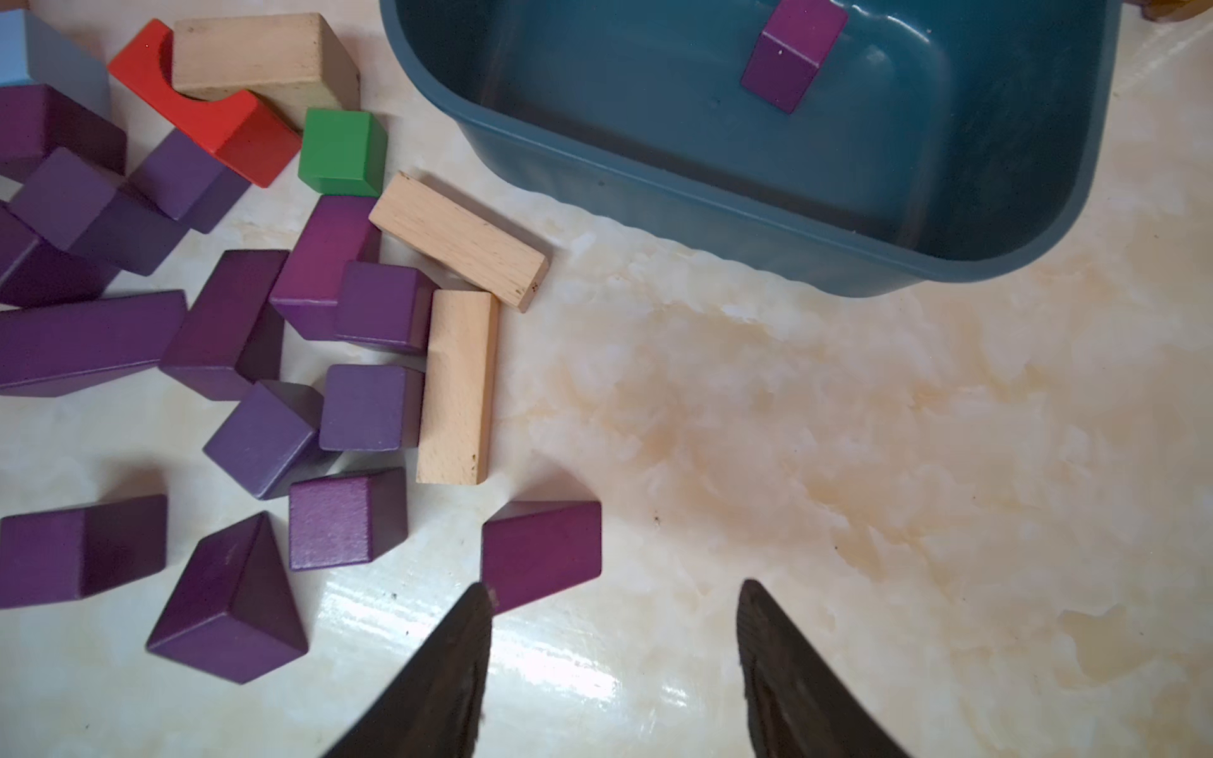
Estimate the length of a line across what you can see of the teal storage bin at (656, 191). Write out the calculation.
Real size ≈ 22.0 cm
Edges: (474, 148), (1098, 148)
Size in the image = 1098 - 474 = 624 px
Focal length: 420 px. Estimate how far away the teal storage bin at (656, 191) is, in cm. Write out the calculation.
Distance from the camera = focal length × real size / size in the image = 420 × 22.0 / 624 = 14.8 cm
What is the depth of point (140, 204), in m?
0.173
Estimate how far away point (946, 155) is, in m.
0.202
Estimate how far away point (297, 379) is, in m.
0.188
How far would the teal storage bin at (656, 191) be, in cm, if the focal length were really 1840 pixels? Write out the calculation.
Distance from the camera = focal length × real size / size in the image = 1840 × 22.0 / 624 = 64.9 cm
